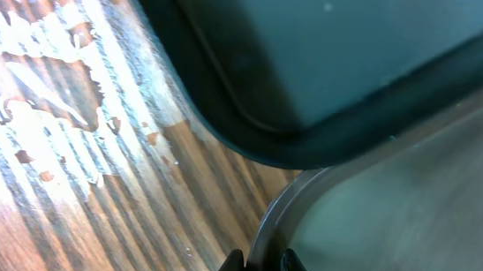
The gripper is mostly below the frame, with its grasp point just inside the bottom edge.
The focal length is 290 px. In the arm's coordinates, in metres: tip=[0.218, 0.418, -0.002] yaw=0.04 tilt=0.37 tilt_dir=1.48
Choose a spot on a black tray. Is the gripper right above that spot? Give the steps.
Black tray: pixel (260, 129)
Where the gripper would land: (261, 260)
Offset right in the image ≈ -0.001 m
Offset up in the image ≈ 0.044 m
Image right, in the arm's axes = (cos(yaw), sin(yaw)) = (cos(0.04), sin(0.04)) = (0.999, 0.040)
Image up, in the arm's axes = (-sin(yaw), cos(yaw)) = (-0.040, 0.999)
Move = offset right × image right + offset up × image up = -0.001 × (0.999, 0.040) + 0.044 × (-0.040, 0.999) = (-0.003, 0.044) m
Target = tip + move = (0.218, 0.418) + (-0.003, 0.044) = (0.215, 0.462) m
Length of the move = √((-0.003)² + 0.044²) = 0.044 m
Lined up (within 0.02 m)? 0.044 ≥ 0.02, so no
